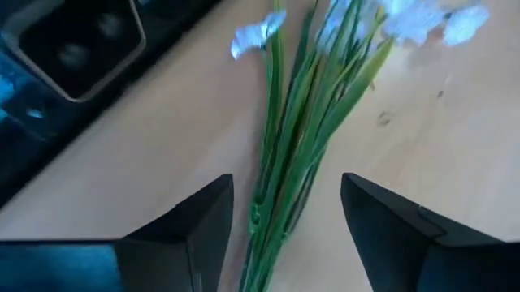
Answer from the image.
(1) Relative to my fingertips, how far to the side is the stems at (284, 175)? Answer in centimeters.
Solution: My estimate is 0.3 centimeters to the right.
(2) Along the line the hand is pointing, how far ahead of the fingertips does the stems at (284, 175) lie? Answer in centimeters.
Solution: Roughly 2.5 centimeters.
